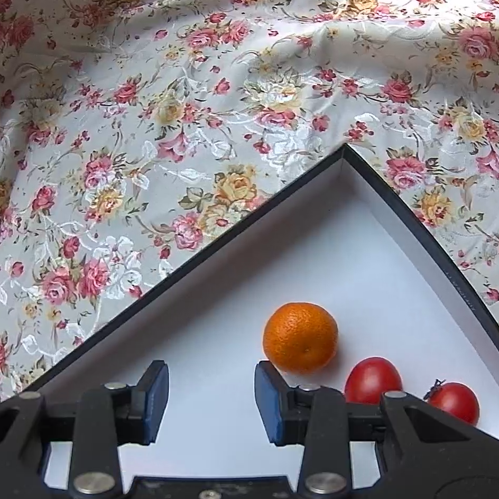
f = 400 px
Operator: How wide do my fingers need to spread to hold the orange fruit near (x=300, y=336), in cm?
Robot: 4.0 centimetres
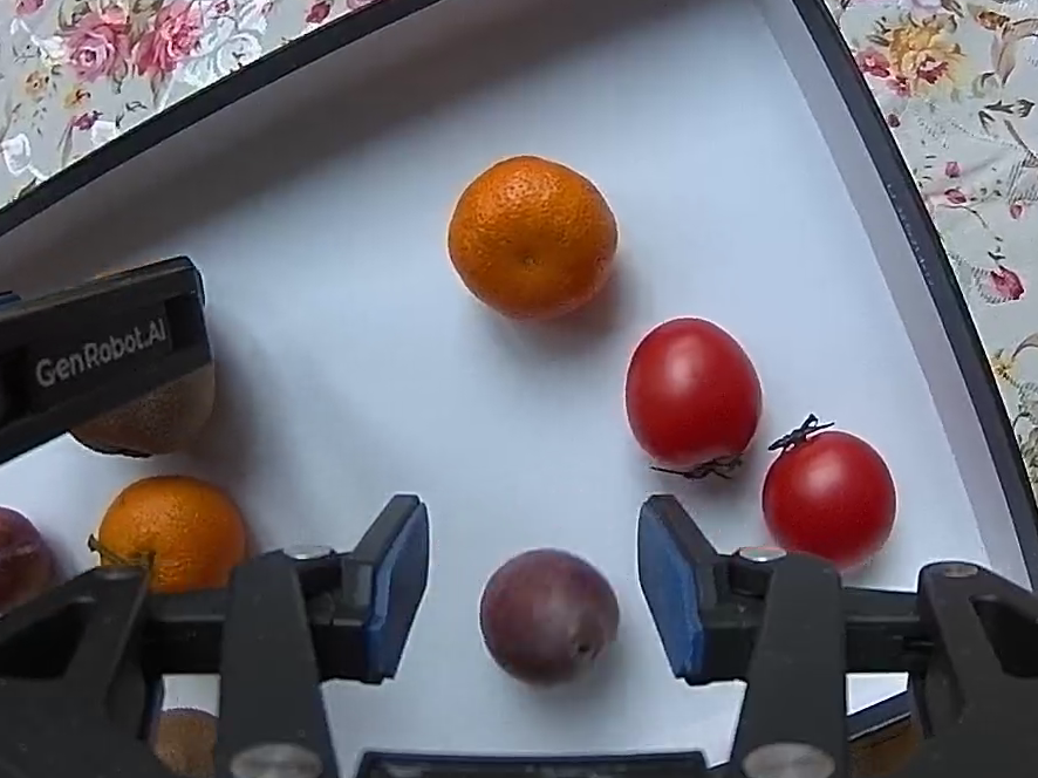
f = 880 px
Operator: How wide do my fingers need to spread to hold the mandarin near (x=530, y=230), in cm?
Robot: 4.1 centimetres
